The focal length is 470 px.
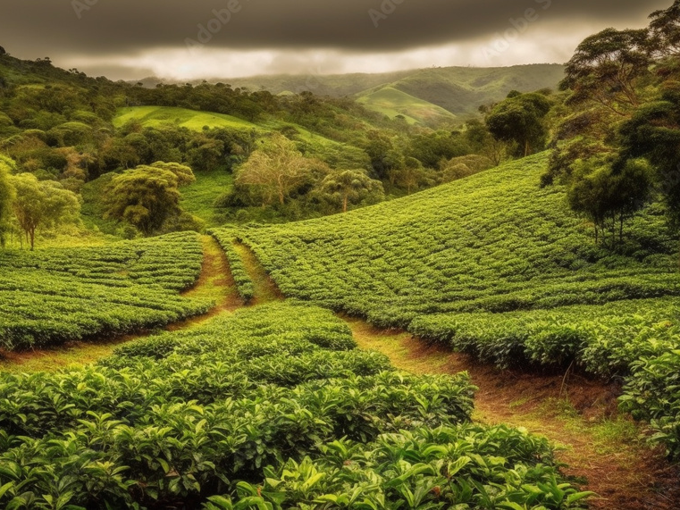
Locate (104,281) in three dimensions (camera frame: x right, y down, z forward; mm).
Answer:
(-13476, 1532, 26418)

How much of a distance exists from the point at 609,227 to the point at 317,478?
24958mm

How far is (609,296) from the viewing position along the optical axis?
1584 centimetres

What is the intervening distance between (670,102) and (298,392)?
16.3 meters

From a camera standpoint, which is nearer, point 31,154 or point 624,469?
point 624,469

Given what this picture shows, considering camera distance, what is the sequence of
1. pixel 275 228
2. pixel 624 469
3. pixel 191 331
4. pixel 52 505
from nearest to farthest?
pixel 52 505 < pixel 624 469 < pixel 191 331 < pixel 275 228

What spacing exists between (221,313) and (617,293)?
17530 millimetres

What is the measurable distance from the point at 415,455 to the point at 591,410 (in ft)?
18.9

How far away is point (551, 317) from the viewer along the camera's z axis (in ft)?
36.2

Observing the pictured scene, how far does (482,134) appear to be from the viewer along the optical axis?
224ft

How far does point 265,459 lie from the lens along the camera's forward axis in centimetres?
421

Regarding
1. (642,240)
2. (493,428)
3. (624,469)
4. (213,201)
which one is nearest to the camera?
(493,428)

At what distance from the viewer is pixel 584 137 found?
2480 cm

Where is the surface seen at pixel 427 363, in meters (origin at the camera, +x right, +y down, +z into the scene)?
(2.64, 3.27, 14.23)

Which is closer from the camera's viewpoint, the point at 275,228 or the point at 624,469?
the point at 624,469

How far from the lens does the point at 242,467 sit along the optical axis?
162 inches

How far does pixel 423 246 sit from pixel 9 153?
60548mm

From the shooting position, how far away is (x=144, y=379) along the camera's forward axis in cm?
681

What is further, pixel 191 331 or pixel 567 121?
pixel 567 121

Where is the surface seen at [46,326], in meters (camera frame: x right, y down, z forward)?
(-8.83, 2.14, 13.80)

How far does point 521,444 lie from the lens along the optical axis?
431cm

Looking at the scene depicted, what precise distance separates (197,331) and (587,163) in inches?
726

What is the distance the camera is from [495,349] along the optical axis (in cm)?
1097
